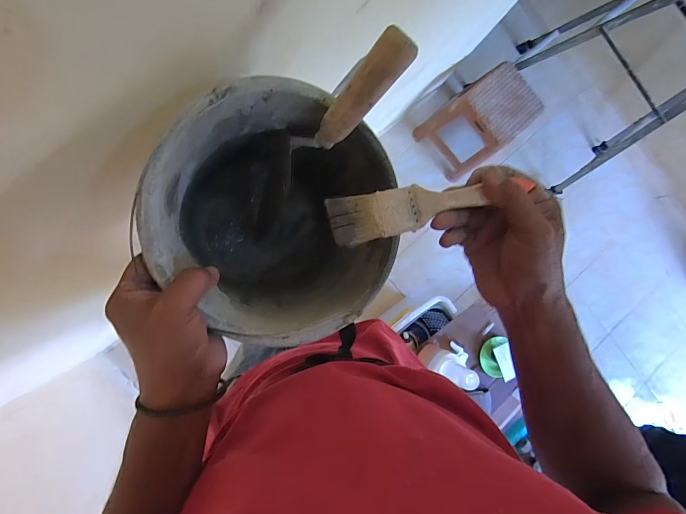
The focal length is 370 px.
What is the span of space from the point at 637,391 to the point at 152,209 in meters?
2.710

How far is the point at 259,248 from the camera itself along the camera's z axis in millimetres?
486

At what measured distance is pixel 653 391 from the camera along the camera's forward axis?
6.695 feet

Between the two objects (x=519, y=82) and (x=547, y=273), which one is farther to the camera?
(x=519, y=82)

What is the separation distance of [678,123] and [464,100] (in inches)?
58.19

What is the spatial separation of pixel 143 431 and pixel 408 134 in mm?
1843

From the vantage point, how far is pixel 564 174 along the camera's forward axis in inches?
88.56

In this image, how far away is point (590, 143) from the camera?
206.6cm

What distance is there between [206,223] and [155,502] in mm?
292

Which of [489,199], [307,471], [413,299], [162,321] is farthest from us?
[413,299]

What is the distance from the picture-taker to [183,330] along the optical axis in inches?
10.91

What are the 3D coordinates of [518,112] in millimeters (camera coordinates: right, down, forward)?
(731, -604, 1520)

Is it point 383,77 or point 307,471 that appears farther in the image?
point 383,77

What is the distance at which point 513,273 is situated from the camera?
0.317 m

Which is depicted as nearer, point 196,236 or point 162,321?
point 162,321

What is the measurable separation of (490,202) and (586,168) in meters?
1.823

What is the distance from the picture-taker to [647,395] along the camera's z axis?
6.748 feet

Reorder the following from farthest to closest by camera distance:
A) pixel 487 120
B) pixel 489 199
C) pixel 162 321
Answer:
pixel 487 120 → pixel 489 199 → pixel 162 321

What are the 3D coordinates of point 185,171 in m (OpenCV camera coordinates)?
(-0.154, -0.084, 0.358)

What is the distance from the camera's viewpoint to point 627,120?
1.825 m

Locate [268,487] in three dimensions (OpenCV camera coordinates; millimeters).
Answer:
(-49, 151, 239)

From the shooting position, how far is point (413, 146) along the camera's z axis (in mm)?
1894

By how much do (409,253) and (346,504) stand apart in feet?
5.424
